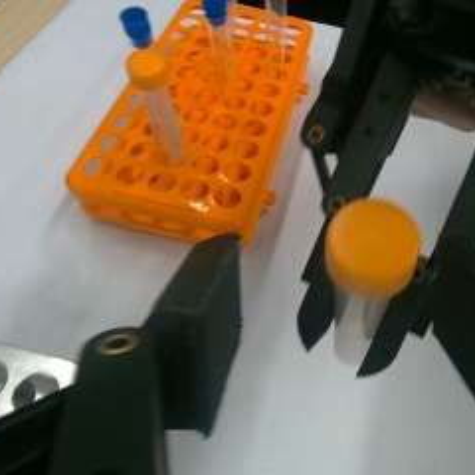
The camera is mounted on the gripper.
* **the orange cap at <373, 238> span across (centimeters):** 2.1
